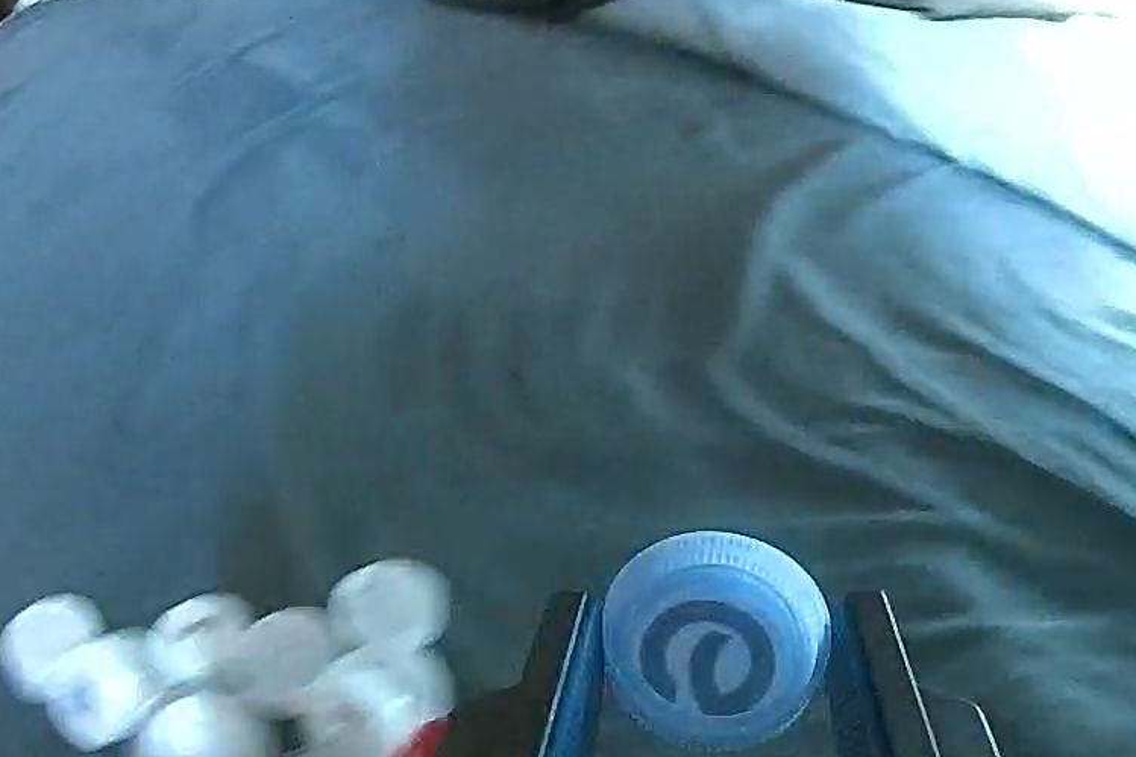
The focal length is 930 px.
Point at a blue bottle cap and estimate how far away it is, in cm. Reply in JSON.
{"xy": [716, 643], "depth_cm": 11.8}
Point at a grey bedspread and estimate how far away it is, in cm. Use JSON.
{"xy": [399, 348], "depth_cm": 38.3}
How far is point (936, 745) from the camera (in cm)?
8.3
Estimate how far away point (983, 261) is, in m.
0.553
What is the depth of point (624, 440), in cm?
36.4
